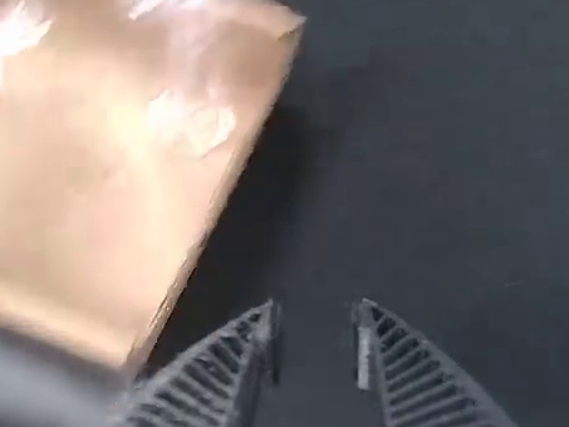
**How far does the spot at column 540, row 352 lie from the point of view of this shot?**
About 25.9cm.

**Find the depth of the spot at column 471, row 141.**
About 28.3cm.

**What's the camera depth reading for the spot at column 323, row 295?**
About 25.2cm.

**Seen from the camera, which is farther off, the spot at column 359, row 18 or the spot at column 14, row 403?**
The spot at column 359, row 18.

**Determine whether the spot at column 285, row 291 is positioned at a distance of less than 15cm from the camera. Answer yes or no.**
No.

